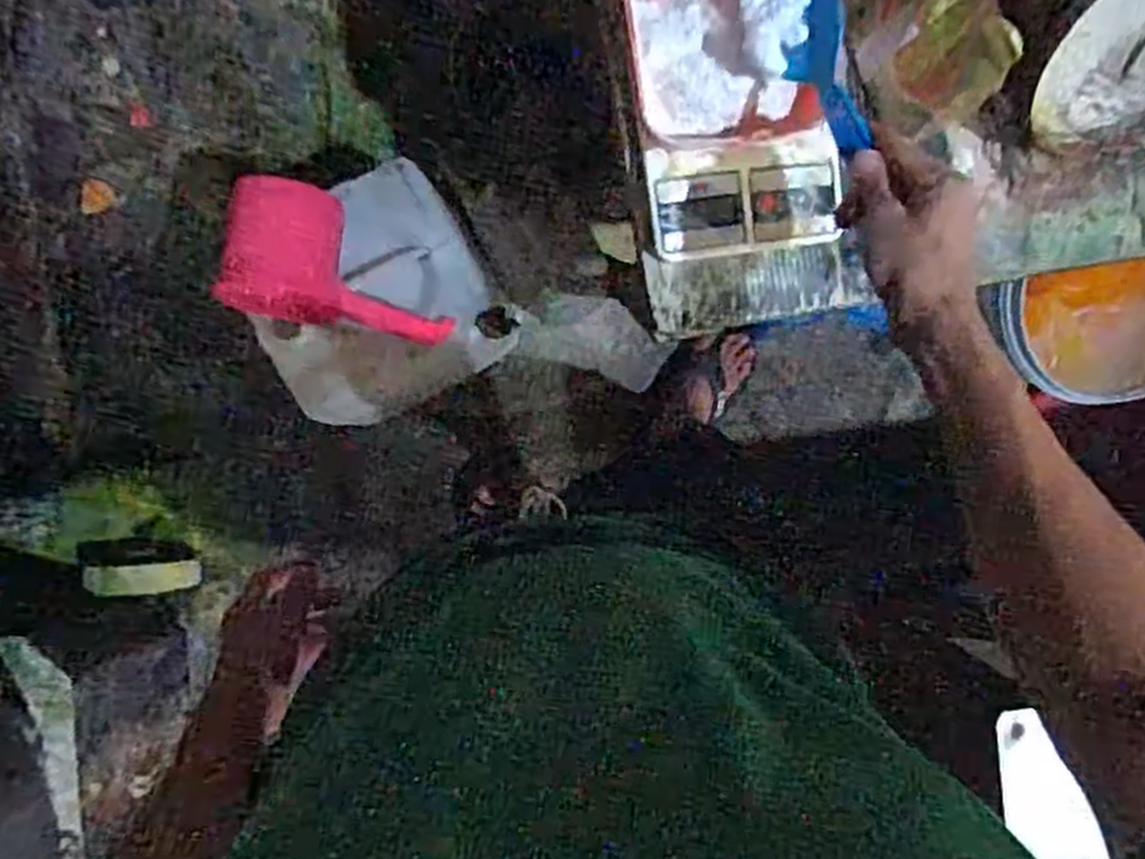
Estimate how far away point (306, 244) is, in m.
1.01
